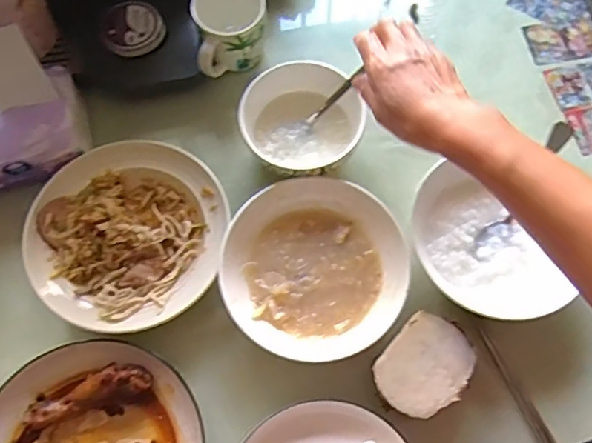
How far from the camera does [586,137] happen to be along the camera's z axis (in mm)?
651

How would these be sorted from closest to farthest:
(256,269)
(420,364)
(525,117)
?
(420,364)
(256,269)
(525,117)

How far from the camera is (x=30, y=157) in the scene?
0.59m

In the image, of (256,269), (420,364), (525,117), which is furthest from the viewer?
(525,117)

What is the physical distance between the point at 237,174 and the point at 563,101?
1.319 feet

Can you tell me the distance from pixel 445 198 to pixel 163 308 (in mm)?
310

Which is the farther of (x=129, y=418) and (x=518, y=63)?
(x=518, y=63)

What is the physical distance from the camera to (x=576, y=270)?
0.39m

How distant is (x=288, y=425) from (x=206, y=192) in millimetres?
243

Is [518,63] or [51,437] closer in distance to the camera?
[51,437]

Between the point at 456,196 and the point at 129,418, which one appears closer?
the point at 129,418

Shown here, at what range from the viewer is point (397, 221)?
55.2 cm

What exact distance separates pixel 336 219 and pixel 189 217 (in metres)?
0.15

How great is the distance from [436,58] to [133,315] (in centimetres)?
36.3

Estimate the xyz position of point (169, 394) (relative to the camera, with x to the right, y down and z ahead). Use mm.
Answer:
(-119, 163, 538)

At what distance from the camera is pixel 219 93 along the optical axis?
2.374ft

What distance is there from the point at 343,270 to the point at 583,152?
323mm

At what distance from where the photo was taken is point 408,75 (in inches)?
18.01

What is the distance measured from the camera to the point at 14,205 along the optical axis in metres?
0.64

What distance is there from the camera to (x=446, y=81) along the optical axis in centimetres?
45.7

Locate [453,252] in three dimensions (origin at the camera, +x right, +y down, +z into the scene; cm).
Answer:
(16.1, 3.1, 57.1)

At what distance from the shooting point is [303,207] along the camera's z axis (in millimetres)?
582

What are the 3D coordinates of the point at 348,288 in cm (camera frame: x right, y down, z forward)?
(5.2, 6.7, 56.3)
